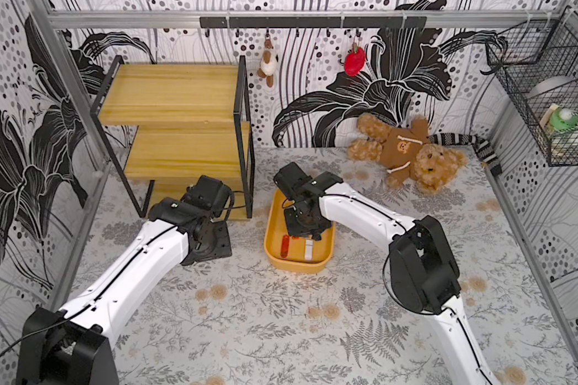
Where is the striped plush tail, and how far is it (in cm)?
(485, 150), 122.7 cm
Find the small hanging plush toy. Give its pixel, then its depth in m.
(267, 68), 0.960 m
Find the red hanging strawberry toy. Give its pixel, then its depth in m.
(354, 61), 0.961 m
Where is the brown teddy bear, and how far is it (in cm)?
(406, 152), 111.7 cm
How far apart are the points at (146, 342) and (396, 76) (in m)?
0.91
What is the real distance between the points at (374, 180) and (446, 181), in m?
0.19
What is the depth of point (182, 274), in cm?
97.8
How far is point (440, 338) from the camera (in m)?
0.64
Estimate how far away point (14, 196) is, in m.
0.86
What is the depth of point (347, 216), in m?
0.70
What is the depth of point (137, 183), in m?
1.16
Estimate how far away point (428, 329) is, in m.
0.65
